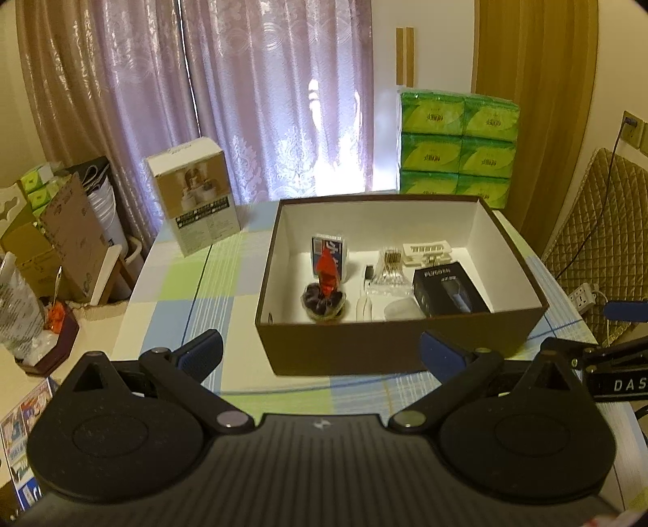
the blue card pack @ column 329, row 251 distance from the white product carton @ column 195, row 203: 26.7 centimetres
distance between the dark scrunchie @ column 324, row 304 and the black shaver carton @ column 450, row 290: 18.2 centimetres
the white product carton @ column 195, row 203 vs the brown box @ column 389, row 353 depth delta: 18.3 centimetres
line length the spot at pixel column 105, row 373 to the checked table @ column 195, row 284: 47.1 centimetres
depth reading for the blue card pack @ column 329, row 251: 45.7 centimetres
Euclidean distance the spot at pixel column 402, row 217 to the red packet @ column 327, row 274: 17.1 centimetres
